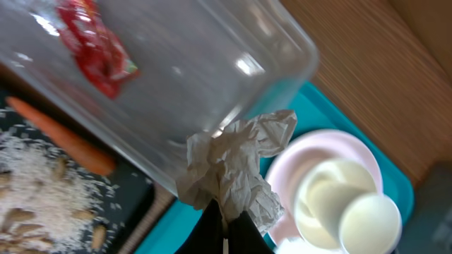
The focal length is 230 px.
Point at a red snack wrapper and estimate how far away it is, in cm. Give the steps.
Pixel: (107, 66)
Edges: (74, 57), (111, 32)
Size in the image = sqrt((111 - 74)^2 + (57 - 32)^2) = 45 px
Real size: about 4.7 cm
Depth = focal length * real size / size in the image = 230 * 4.7 / 45 = 24.0 cm
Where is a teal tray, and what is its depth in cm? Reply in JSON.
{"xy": [319, 115], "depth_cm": 32.6}
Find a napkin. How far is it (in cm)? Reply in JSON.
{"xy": [229, 170], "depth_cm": 9.3}
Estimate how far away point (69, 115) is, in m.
0.263
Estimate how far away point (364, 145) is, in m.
0.321
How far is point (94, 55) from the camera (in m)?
0.240
